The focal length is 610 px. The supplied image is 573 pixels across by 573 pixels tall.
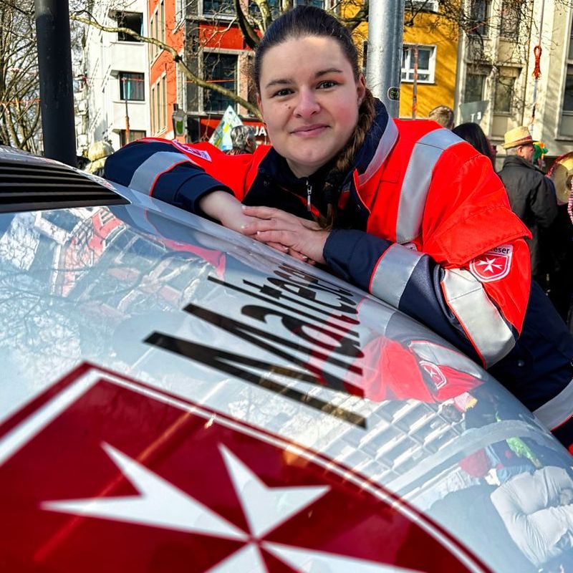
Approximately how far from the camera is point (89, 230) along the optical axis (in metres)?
1.00

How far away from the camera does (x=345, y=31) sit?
1575mm

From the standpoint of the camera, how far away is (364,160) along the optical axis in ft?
4.56

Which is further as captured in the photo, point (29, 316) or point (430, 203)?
point (430, 203)

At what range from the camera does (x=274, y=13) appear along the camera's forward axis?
1027 cm

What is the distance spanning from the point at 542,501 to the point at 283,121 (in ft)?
3.50

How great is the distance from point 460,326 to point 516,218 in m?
0.28

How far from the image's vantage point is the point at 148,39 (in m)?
9.38

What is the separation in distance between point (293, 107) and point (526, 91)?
76.5 ft

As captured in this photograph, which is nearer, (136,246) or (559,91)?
(136,246)

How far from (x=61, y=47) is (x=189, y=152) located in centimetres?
77

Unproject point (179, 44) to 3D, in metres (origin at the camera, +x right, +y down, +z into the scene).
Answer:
(-2.66, -6.02, 15.10)

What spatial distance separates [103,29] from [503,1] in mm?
5994

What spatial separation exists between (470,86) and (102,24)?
16.4 meters

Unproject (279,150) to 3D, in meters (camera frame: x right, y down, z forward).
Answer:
(-0.02, -0.35, 1.55)

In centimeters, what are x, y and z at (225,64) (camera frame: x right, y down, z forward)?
(-223, -807, 2214)

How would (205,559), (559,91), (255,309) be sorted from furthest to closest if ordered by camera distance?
(559,91) → (255,309) → (205,559)

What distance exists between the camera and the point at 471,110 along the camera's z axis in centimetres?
703

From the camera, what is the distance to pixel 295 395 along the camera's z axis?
700 millimetres

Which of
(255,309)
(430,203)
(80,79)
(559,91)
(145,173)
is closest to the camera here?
(255,309)

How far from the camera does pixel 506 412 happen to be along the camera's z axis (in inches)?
36.1

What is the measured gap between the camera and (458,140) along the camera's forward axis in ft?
4.60

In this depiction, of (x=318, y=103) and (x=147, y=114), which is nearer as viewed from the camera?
(x=318, y=103)
